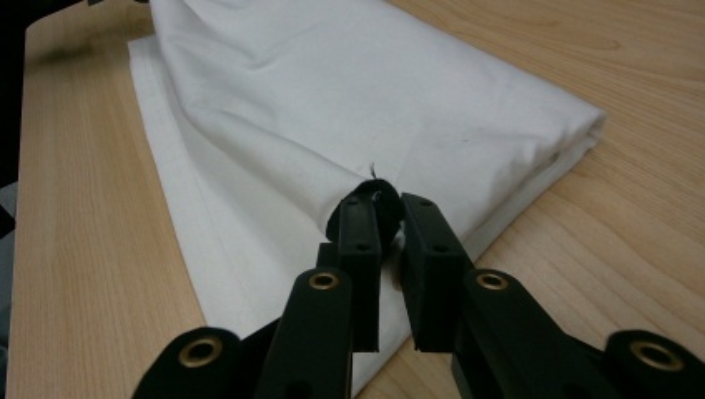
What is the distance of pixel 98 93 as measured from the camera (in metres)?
0.301

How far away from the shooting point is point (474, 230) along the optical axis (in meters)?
0.127

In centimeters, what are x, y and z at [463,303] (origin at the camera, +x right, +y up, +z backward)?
(2.1, -2.0, -6.9)

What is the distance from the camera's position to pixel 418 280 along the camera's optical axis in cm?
7.6

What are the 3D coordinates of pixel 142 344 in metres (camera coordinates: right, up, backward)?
(-0.088, -0.062, -0.151)

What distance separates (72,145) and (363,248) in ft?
0.913

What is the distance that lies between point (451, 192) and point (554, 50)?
0.483 ft

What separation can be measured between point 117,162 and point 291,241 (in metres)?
0.153

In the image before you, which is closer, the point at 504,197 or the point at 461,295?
the point at 461,295

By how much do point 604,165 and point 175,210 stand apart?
213mm

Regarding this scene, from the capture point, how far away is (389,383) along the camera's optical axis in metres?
0.116

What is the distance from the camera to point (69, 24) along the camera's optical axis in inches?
16.98

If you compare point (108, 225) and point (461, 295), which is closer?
point (461, 295)

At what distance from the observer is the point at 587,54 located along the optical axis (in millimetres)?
210

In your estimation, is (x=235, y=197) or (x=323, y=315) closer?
(x=323, y=315)

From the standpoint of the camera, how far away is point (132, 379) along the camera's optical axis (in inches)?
5.62

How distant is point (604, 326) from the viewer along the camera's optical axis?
0.123 m

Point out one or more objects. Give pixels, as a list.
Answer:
- cloth (333, 92)
